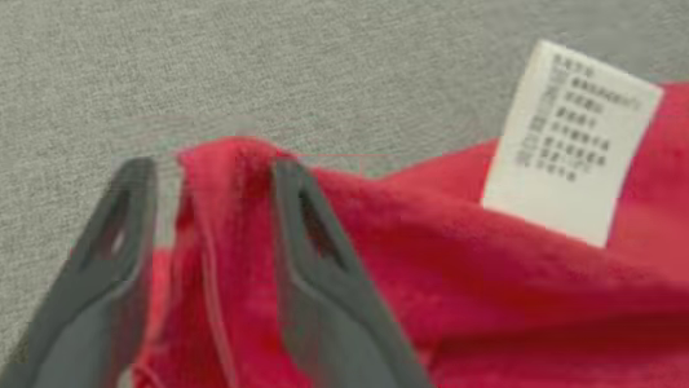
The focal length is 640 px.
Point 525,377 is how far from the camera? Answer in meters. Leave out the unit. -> 0.152
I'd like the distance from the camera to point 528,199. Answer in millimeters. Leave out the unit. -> 130
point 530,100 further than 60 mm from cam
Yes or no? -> Yes.
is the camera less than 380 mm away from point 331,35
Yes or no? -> Yes.
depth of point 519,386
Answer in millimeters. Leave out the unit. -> 151
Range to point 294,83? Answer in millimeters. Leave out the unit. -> 211
